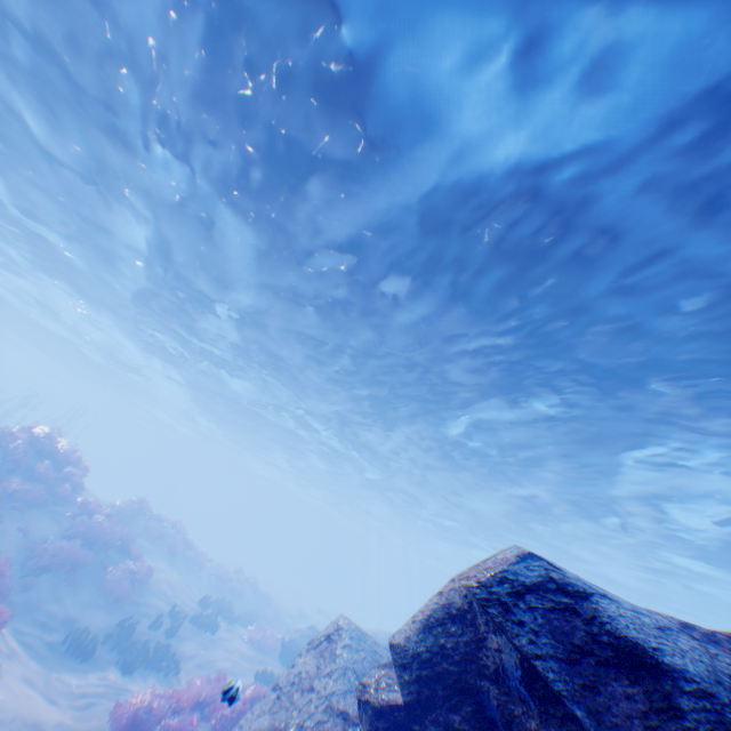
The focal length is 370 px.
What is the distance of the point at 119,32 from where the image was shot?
8.86 metres

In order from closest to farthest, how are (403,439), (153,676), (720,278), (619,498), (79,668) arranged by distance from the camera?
(720,278) < (79,668) < (153,676) < (619,498) < (403,439)

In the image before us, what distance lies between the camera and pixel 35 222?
62.0 ft

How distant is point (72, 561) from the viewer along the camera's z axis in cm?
1388

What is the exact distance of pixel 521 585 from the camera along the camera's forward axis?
116 inches

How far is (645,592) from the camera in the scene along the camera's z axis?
3066 centimetres

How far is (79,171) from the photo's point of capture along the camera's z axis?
14000mm

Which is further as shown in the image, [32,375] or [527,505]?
[32,375]

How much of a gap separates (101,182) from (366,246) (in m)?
11.0

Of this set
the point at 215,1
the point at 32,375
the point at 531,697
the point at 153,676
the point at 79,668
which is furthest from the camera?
the point at 32,375

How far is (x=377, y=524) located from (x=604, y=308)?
5758 centimetres

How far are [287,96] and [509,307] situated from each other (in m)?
8.13

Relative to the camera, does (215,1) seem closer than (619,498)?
Yes

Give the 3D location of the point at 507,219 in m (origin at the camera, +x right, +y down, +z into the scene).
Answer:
(3.46, -3.54, 8.89)

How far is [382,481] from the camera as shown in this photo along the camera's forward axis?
3503 centimetres

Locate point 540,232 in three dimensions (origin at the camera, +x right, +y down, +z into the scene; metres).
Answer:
(4.23, -3.21, 8.82)

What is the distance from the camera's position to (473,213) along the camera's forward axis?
9.09 m

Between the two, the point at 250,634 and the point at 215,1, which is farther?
the point at 250,634

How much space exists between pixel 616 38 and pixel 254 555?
88503 mm

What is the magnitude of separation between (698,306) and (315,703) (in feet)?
38.8

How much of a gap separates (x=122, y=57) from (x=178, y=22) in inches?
95.6

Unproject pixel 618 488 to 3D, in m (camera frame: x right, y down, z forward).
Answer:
(12.29, 5.96, 17.75)

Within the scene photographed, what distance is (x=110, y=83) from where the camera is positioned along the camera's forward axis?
10180 mm
